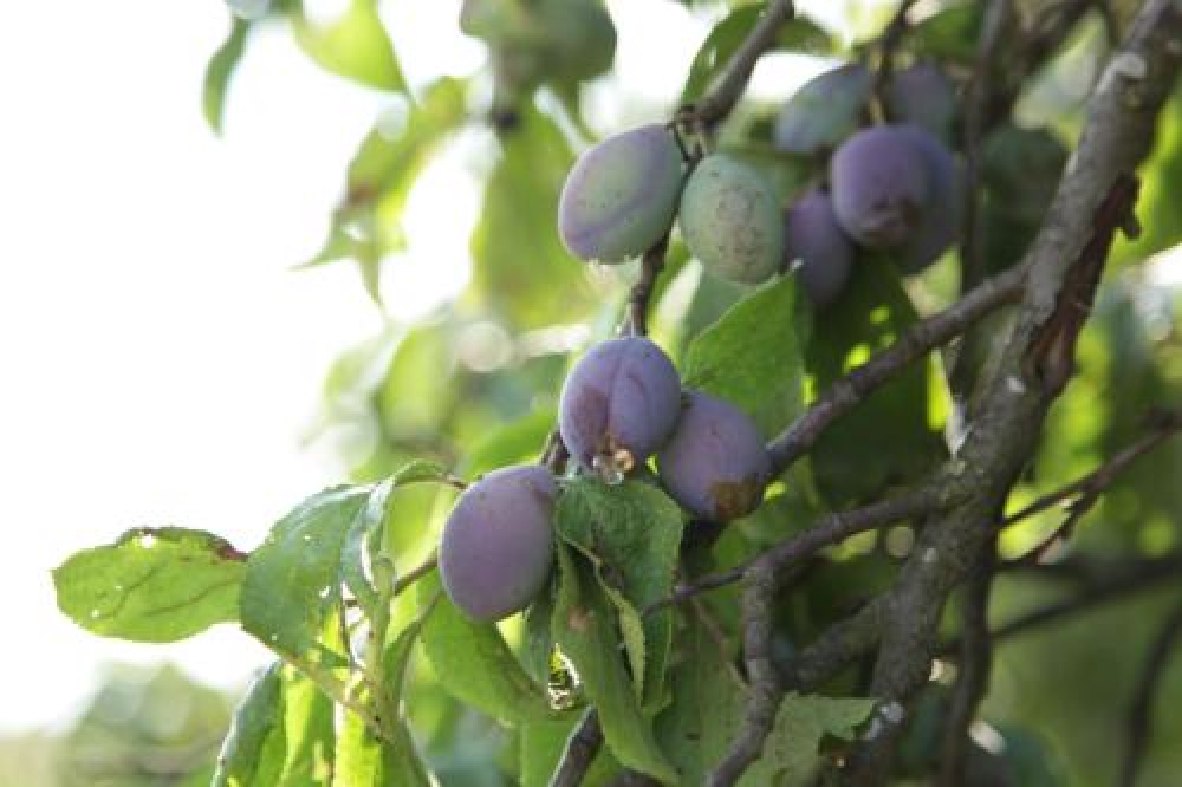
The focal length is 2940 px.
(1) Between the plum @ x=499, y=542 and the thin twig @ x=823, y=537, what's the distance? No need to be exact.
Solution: ~9cm
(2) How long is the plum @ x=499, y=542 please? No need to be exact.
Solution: ~4cm
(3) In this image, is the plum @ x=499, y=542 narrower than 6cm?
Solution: yes
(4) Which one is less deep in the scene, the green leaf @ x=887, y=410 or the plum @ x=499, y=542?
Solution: the plum
